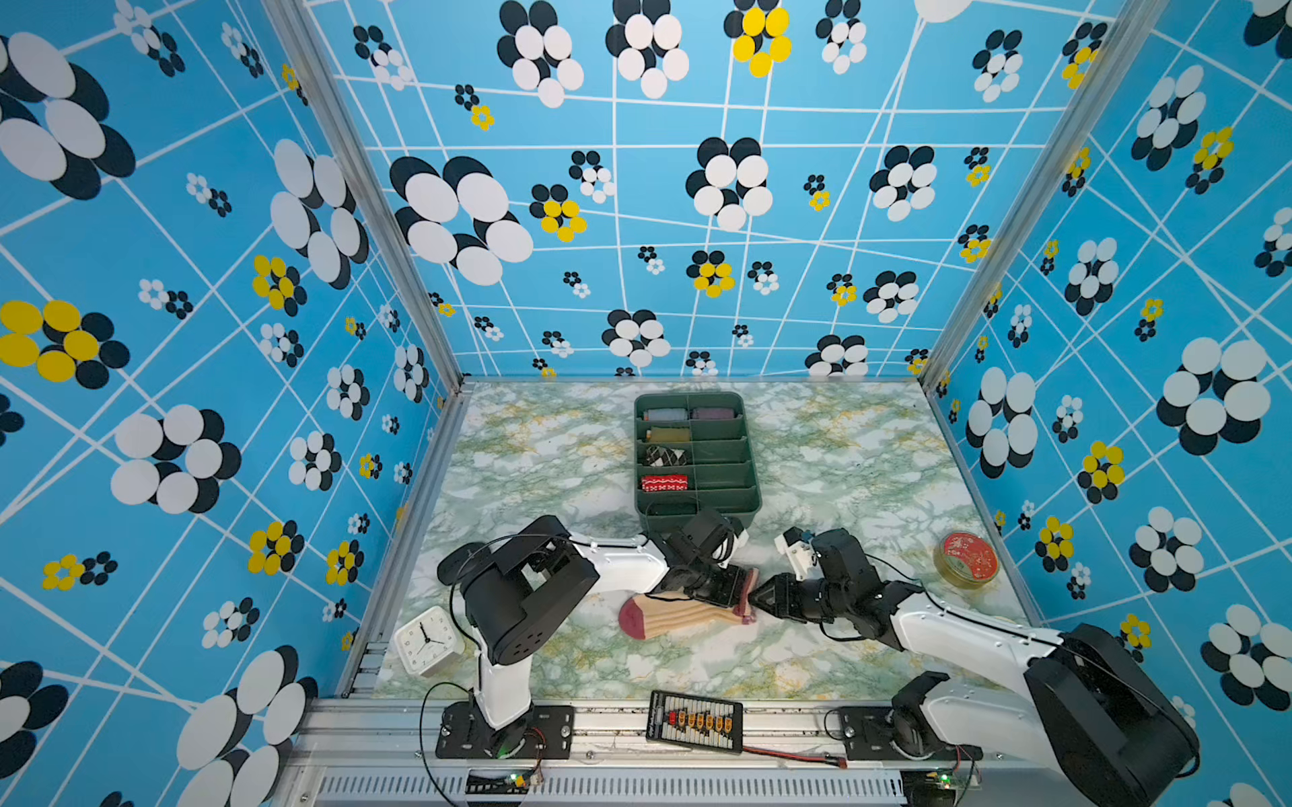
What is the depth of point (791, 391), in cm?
120.4
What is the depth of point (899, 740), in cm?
71.8
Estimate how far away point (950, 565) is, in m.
0.88
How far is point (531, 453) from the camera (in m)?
1.09
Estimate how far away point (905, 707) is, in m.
0.67
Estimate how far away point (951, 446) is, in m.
1.15
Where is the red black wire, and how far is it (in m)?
(757, 751), 0.728 m
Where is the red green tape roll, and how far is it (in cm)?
(970, 555), 89.5 cm
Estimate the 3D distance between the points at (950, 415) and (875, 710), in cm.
72.0
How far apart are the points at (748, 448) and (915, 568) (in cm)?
37.6
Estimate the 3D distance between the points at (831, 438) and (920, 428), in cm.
21.0
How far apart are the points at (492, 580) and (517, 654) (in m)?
0.08
